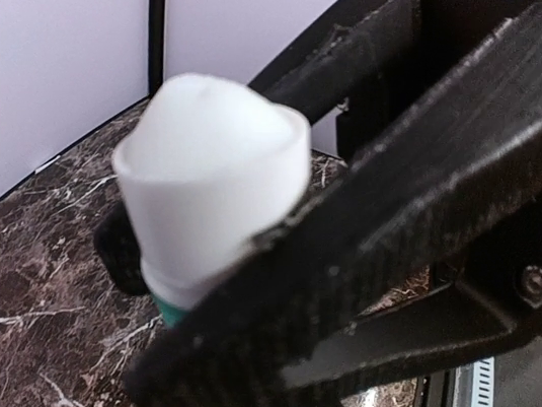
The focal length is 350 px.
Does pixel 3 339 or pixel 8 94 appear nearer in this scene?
pixel 3 339

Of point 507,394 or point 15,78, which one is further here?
point 15,78

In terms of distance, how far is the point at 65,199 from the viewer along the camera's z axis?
0.512 m

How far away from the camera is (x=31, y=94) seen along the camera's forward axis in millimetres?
502

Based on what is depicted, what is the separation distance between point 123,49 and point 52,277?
1.775 ft

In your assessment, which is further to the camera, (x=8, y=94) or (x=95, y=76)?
(x=95, y=76)

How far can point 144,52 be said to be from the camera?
0.766 metres

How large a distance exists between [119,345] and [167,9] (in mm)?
746

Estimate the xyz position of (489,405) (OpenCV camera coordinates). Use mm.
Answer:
(298, 272, 352)

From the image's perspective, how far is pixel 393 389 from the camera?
85 millimetres

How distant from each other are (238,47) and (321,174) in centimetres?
34.6

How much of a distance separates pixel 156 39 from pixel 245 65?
24.5cm

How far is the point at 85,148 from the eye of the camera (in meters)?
0.623

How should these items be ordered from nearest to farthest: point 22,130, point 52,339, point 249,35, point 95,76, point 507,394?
point 52,339 < point 507,394 < point 22,130 < point 95,76 < point 249,35

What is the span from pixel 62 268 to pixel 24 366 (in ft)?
0.503

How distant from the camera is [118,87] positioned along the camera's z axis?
72.6 centimetres

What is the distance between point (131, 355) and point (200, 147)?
395 mm

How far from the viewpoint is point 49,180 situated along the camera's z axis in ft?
1.769

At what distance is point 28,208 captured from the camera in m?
0.481

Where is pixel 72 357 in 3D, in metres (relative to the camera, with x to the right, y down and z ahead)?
(-0.229, 0.183, 0.333)

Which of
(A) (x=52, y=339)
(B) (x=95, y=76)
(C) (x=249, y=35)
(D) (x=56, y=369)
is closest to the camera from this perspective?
(D) (x=56, y=369)

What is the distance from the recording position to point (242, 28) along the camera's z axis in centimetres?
70.3

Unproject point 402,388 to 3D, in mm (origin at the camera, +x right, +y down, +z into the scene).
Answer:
(35, 48, 78)
